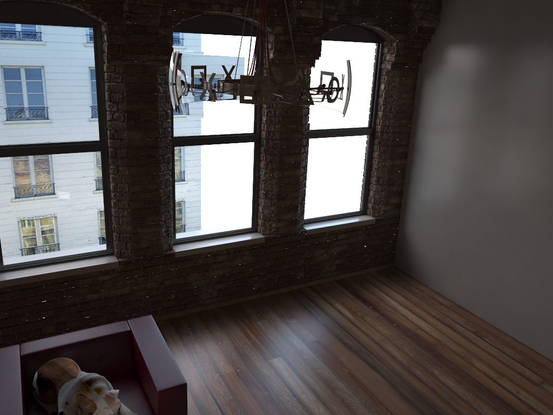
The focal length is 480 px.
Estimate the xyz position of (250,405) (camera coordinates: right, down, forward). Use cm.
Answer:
(-20, 165, 359)

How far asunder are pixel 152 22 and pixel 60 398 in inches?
107

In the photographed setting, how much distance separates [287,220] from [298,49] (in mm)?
1735

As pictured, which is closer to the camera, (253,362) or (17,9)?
(17,9)

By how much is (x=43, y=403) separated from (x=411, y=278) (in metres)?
4.11

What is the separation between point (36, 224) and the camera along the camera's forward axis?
158 inches

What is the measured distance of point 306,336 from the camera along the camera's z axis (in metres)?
4.46

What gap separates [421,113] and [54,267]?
4042mm

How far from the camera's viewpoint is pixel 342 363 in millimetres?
4115

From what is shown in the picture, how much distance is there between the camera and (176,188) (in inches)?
178

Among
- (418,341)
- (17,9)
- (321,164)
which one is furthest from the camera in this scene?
(321,164)

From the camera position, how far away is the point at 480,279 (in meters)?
4.88

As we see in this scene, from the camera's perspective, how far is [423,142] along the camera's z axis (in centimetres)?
539

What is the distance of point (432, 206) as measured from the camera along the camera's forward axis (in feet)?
17.6

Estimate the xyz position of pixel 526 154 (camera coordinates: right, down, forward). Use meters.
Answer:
(2.25, -0.27, 4.31)

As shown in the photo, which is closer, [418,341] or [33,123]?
[33,123]

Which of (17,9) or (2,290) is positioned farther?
(2,290)

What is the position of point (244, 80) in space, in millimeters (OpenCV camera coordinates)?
(-116, -385, 1752)

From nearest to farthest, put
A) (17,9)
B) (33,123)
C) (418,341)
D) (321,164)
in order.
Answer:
1. (17,9)
2. (33,123)
3. (418,341)
4. (321,164)

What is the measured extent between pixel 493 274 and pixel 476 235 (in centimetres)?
41

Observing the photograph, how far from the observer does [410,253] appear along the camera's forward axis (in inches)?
226

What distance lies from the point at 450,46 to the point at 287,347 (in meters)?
3.40

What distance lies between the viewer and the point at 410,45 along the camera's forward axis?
16.7 ft
